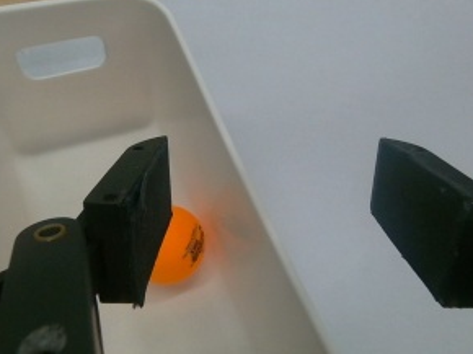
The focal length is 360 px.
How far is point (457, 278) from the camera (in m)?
0.072
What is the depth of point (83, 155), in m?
0.223
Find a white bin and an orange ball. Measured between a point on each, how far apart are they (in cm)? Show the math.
White bin: pixel (31, 132), depth ≈ 20.4 cm
Orange ball: pixel (181, 250), depth ≈ 18.6 cm
Gap across the image ≈ 11.0 cm
Depth gap = 20.4 − 18.6 = 1.8 cm
Distance = √(gap across the image² + depth gap²) = √(11.0² + 1.8²) = 11.1 cm
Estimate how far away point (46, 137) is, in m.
0.211
